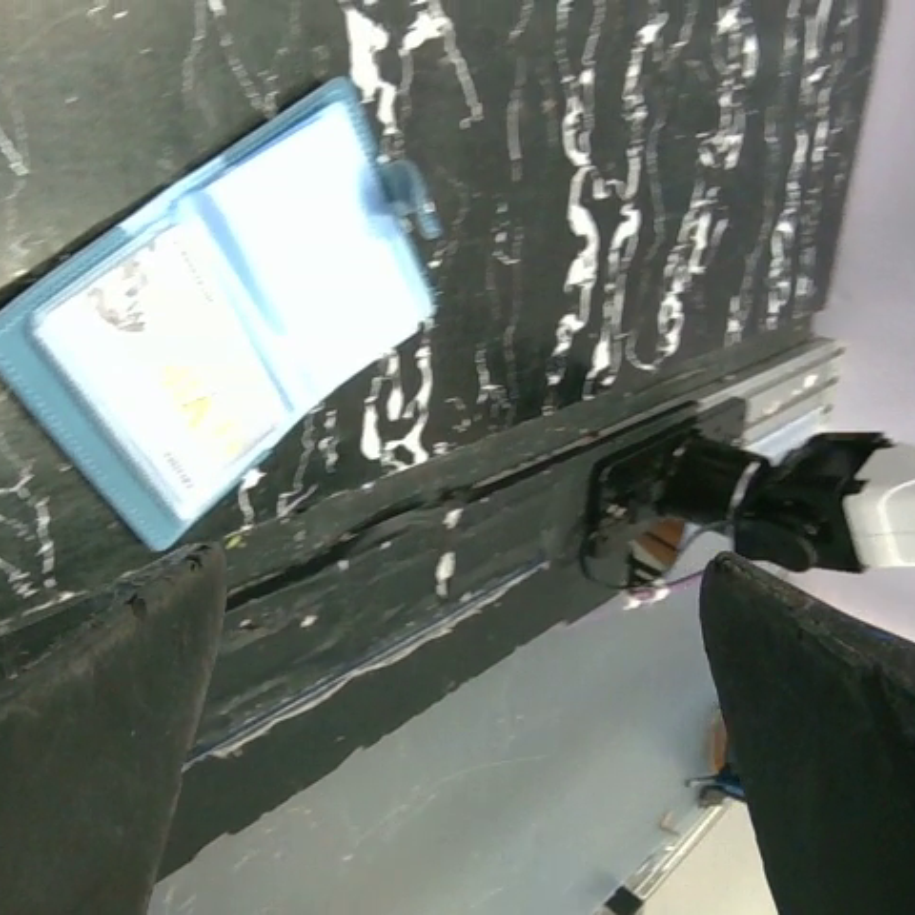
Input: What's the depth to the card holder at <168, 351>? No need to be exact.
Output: 0.28 m
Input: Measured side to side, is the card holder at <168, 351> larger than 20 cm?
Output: no
